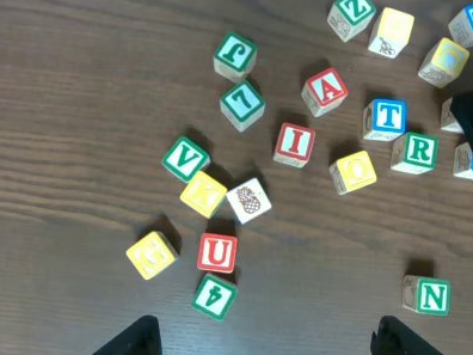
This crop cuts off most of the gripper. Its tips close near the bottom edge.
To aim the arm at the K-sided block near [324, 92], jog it 5.4 cm right and 0.6 cm up.
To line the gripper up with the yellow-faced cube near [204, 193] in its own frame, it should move 5.1 cm left and 6.8 cm down.
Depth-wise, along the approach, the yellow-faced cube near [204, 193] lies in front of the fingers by 23.0 cm.
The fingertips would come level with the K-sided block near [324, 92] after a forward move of 28.7 cm.
